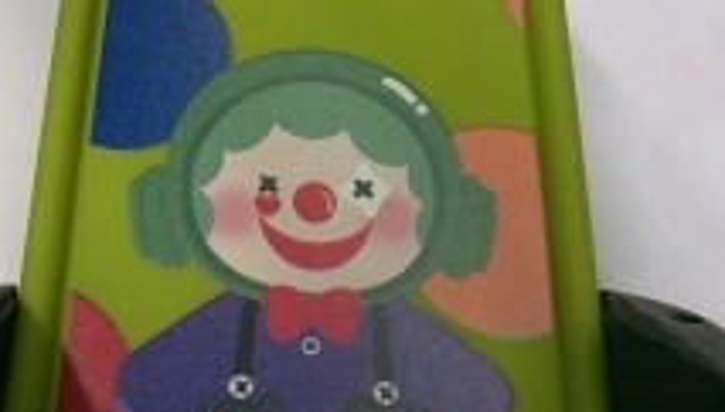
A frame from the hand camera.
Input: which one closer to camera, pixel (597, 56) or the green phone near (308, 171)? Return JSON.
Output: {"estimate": "green phone near (308, 171)"}
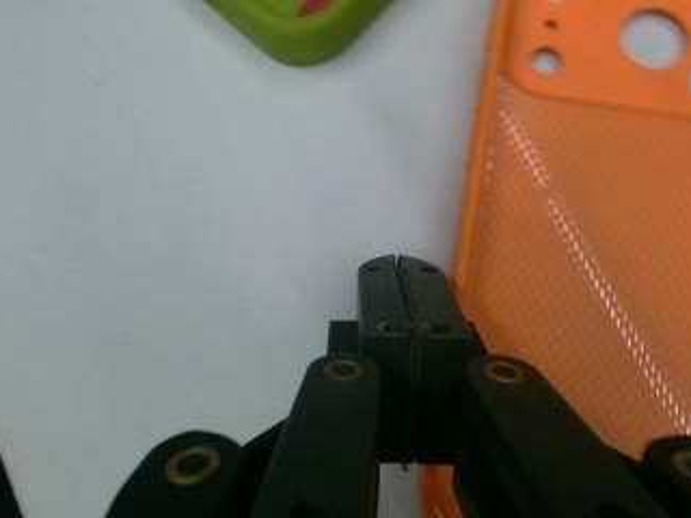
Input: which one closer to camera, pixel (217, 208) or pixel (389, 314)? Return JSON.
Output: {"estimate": "pixel (389, 314)"}
